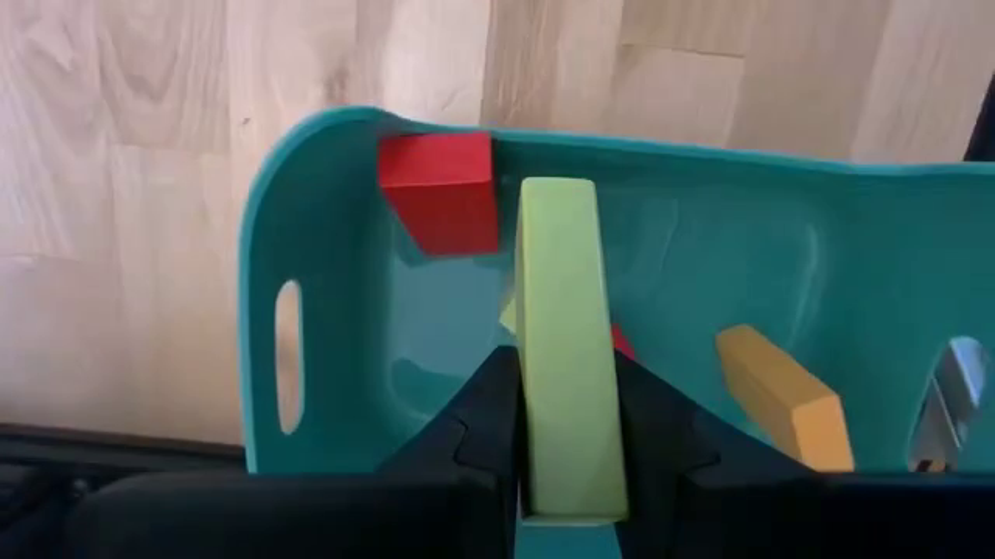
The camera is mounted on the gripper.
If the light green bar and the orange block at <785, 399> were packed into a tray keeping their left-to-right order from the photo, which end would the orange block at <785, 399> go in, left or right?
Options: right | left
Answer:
right
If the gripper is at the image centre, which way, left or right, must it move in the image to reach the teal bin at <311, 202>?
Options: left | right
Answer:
left
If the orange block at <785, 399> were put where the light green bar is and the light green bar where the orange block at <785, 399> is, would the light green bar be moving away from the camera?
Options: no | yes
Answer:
yes
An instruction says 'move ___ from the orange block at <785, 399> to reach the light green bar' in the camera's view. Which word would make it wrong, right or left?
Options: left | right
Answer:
right
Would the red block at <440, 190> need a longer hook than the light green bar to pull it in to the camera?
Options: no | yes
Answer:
yes
